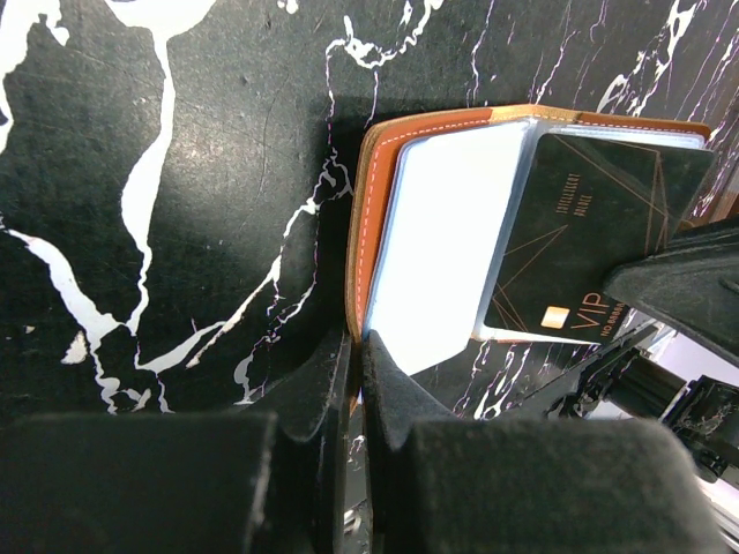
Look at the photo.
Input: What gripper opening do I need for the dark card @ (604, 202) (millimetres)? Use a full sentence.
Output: The width across the dark card @ (604, 202) works out to 51 mm.
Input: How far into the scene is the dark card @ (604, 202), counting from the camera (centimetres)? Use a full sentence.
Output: Seen from the camera, the dark card @ (604, 202) lies at a depth of 15.7 cm.
